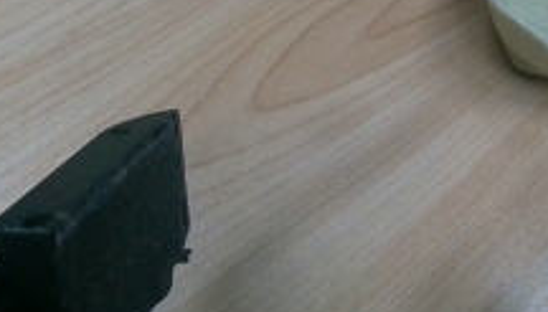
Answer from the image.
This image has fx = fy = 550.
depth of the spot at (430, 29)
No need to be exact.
15 centimetres.
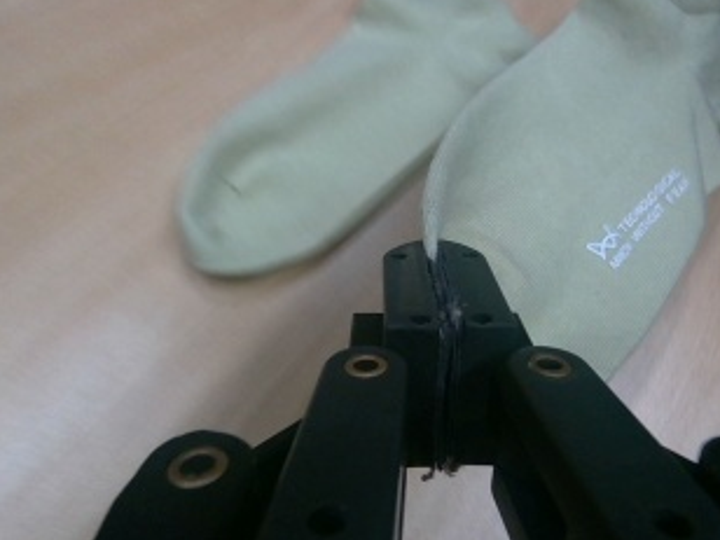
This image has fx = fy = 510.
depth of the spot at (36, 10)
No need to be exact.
22 centimetres.
